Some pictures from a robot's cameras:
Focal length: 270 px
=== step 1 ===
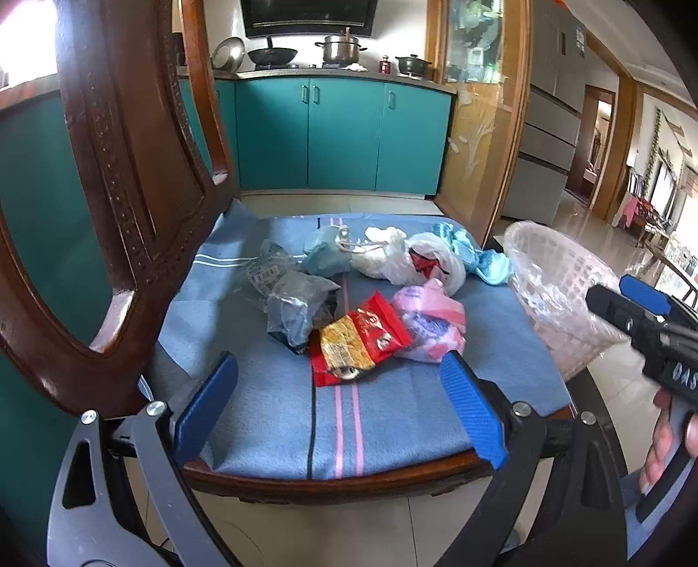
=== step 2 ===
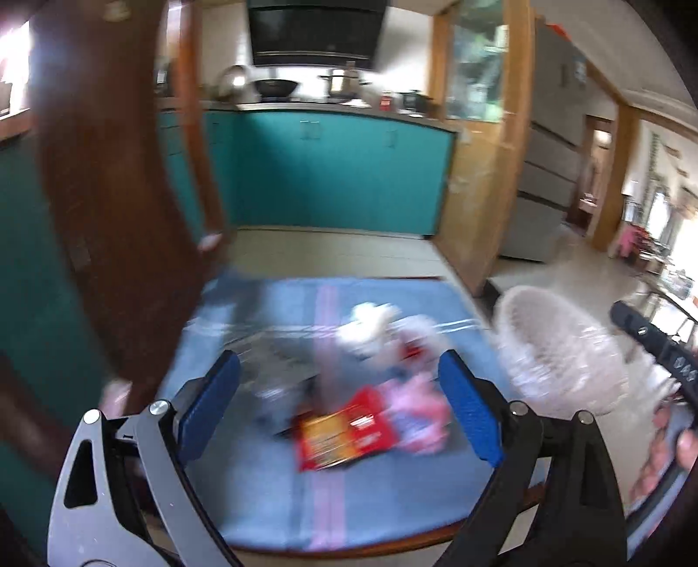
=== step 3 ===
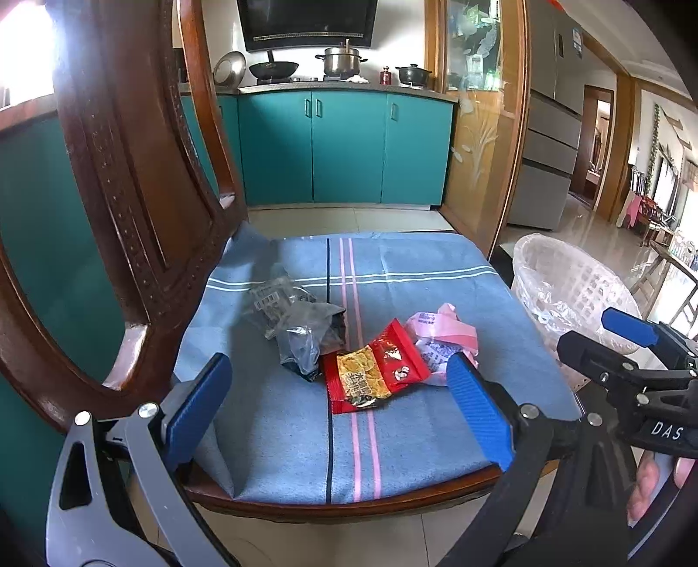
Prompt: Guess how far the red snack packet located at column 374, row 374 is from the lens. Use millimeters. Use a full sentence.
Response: The camera's distance to the red snack packet located at column 374, row 374 comes out to 219 mm.

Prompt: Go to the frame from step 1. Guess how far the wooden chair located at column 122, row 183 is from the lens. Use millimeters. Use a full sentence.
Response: The distance from the camera to the wooden chair located at column 122, row 183 is 142 mm.

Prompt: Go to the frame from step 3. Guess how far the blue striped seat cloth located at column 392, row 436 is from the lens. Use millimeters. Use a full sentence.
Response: Measured from the camera, the blue striped seat cloth located at column 392, row 436 is 189 mm away.

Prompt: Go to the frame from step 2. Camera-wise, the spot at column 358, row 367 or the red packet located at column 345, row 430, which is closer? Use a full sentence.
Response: Out of the spot at column 358, row 367 and the red packet located at column 345, row 430, closest to the camera is the red packet located at column 345, row 430.

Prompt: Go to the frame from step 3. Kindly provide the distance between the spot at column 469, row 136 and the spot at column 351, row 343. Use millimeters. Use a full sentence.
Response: The real-world distance between the spot at column 469, row 136 and the spot at column 351, row 343 is approximately 1443 mm.

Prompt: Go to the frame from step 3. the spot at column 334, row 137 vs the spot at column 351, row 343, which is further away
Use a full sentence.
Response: Given the spot at column 334, row 137 and the spot at column 351, row 343, the farther one from the lens is the spot at column 334, row 137.

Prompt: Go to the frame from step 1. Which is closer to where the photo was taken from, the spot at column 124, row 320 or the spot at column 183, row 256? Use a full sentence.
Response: Checking the spot at column 124, row 320 against the spot at column 183, row 256, the one with less depth is the spot at column 124, row 320.

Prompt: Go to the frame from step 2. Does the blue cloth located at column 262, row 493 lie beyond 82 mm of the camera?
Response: Yes

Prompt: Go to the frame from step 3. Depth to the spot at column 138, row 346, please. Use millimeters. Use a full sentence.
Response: The photo places the spot at column 138, row 346 at a depth of 145 mm.

